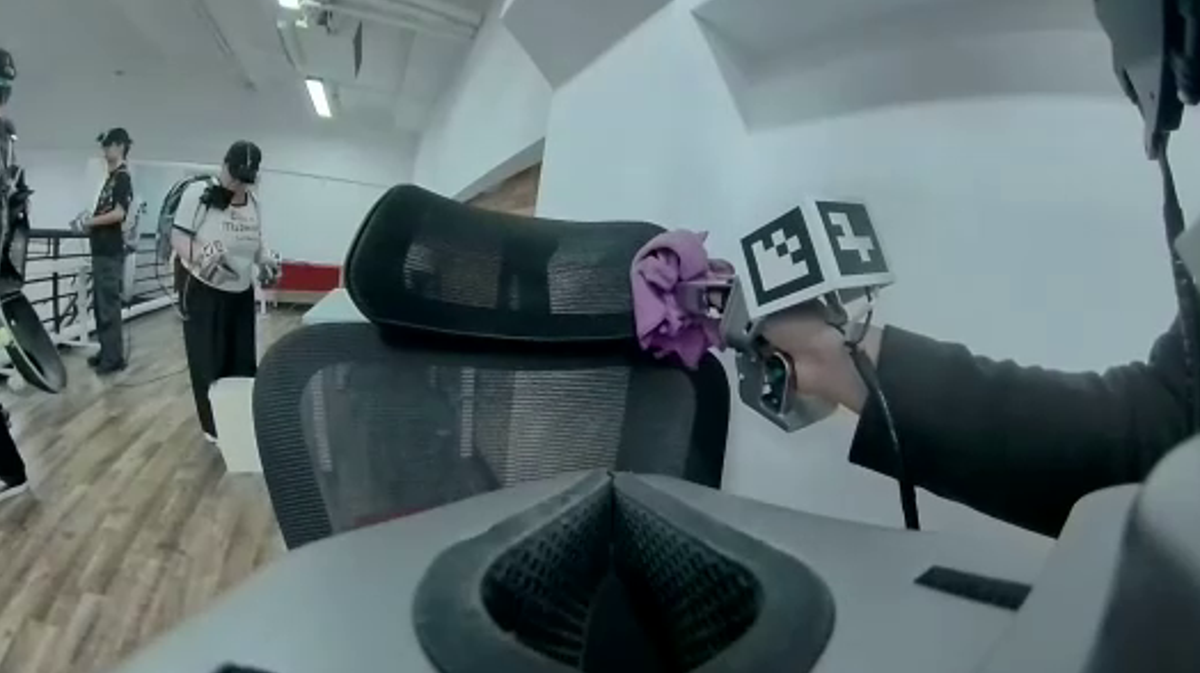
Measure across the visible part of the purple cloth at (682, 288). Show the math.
True size ~ 14.1 cm
Opposite edges: (682, 232), (682, 360)
Apparent size = 360 - 232 = 128 px
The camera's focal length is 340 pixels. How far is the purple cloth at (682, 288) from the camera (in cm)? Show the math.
Distance from the camera = focal length * true size / apparent size = 340 * 14.1 / 128 = 37.5 cm
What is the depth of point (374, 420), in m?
0.296
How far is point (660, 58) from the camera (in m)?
0.464
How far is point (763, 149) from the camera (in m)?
0.518
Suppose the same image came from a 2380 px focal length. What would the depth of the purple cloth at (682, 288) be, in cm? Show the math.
Distance from the camera = focal length * true size / apparent size = 2380 * 14.1 / 128 = 262.2 cm
